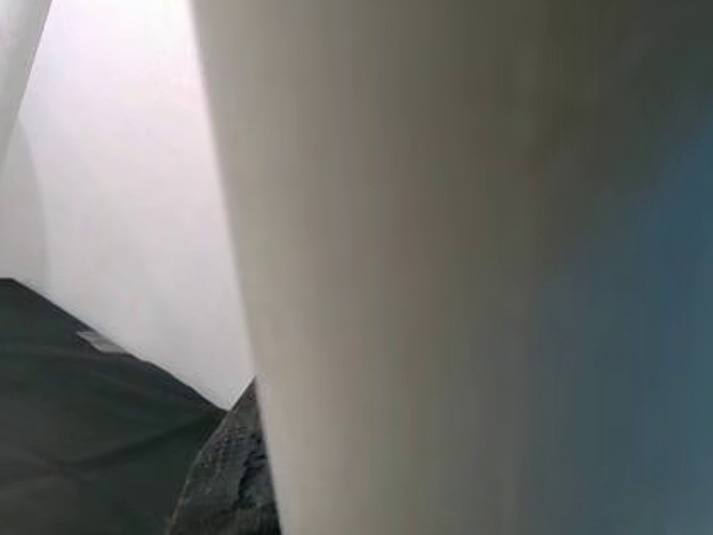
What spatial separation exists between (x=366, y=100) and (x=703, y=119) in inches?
0.93

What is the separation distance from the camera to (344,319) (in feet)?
0.186

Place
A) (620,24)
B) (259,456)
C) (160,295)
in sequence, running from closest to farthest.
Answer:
(620,24) < (259,456) < (160,295)

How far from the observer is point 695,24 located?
0.142ft

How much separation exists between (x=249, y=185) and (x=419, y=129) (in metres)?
0.017

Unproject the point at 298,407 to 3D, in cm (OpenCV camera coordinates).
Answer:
(-0.5, 1.3, 6.3)

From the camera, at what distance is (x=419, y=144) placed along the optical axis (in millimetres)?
49

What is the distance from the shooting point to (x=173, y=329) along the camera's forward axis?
835 mm

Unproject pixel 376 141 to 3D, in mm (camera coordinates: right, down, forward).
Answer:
(2, -9, 50)

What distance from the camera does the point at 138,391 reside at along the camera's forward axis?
83.3 centimetres

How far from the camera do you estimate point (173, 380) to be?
2.755 ft

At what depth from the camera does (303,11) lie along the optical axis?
1.94 inches

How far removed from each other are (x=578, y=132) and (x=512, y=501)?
0.102ft

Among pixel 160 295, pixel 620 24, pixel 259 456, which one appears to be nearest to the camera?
pixel 620 24

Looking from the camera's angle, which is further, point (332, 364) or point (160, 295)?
point (160, 295)

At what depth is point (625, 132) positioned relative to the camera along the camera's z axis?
0.150 ft

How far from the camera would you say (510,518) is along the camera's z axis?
0.058m

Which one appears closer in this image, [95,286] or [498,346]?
[498,346]

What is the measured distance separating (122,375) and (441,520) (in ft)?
2.758

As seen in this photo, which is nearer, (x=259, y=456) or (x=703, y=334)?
(x=703, y=334)

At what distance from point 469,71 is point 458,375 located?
0.023 meters

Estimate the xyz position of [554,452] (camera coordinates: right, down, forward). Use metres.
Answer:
(0.016, 0.015, 0.055)

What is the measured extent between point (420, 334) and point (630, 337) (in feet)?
0.053
